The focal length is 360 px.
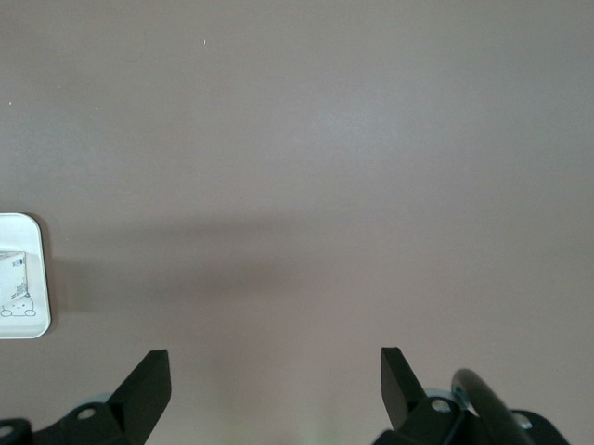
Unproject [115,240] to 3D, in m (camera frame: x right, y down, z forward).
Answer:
(-0.312, 0.028, 0.606)

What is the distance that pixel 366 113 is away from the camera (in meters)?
0.57

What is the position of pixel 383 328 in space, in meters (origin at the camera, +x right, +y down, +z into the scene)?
(0.149, 0.185, 0.632)

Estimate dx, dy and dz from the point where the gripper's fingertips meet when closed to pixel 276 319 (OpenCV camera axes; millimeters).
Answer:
(-29, 107, 465)

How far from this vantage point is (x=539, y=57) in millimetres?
559

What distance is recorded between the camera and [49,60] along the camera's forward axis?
560 millimetres

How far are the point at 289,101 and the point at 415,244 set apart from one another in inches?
12.40

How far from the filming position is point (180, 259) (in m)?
0.61

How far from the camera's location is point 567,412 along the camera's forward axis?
65.9cm

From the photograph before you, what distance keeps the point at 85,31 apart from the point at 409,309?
2.281ft

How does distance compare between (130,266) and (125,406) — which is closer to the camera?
(125,406)

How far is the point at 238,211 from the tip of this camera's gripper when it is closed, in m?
0.45

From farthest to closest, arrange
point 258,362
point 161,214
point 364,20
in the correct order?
point 258,362 > point 161,214 > point 364,20

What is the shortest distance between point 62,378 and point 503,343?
80.0 centimetres

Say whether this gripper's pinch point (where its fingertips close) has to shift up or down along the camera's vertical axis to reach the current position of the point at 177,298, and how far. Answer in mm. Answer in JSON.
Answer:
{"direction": "down", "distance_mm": 71}

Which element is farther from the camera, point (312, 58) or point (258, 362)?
point (258, 362)

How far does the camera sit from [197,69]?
563 millimetres

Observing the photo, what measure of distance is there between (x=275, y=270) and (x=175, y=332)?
0.21 meters

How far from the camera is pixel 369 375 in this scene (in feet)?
2.12

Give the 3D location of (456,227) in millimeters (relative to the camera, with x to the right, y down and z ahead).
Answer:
(265, 6, 603)

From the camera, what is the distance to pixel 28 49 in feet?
1.83

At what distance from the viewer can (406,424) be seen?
0.10 m

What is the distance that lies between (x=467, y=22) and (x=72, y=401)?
3.081 ft

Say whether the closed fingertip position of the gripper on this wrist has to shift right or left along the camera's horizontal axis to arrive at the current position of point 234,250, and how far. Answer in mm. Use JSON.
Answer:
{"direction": "left", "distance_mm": 99}

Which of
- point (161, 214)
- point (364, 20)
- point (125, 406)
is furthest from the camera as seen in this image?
point (161, 214)

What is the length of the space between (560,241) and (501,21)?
0.37 metres

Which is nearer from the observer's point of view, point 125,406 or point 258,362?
point 125,406
